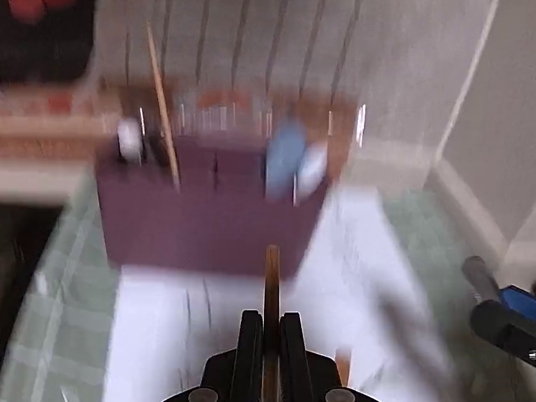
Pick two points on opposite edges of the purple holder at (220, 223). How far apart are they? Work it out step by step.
Actual size ~ 17.5 cm
Opposite edges: (98, 196), (318, 215)
Size in the image = sqrt((318 - 98)**2 + (215 - 196)**2) = 221 px
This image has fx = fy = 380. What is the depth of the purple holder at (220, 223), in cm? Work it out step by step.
Distance = focal length * actual size / size in the image = 380 * 17.5 / 221 = 30.1 cm
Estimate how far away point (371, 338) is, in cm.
32.5
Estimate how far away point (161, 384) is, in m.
0.258
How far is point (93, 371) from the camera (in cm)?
25.0
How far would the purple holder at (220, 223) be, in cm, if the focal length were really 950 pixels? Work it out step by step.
Distance = focal length * actual size / size in the image = 950 * 17.5 / 221 = 75.2 cm
